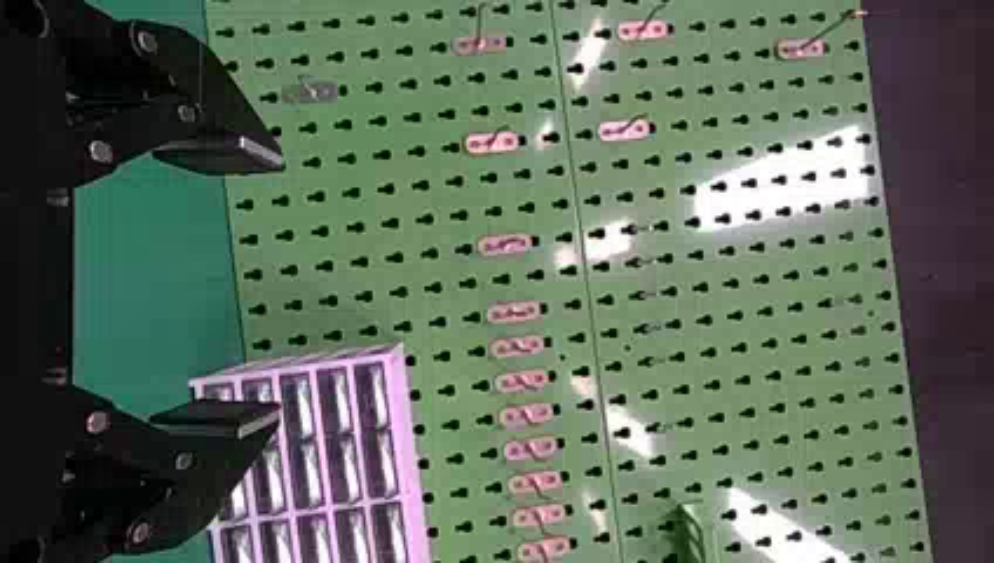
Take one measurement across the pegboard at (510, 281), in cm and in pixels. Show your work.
Actual span ≈ 99.2 cm
Opposite edges: (240, 281), (894, 281)
Span in the image = 894 - 240 = 654 px
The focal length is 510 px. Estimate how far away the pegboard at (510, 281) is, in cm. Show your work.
Distance from the camera = focal length * actual span / span in the image = 510 * 99.2 / 654 = 77.4 cm
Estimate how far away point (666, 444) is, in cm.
75.6
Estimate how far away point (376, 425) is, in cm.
57.0
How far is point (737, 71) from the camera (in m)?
0.775
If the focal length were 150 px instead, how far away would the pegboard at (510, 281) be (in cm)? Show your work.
Distance from the camera = focal length * actual span / span in the image = 150 * 99.2 / 654 = 22.8 cm
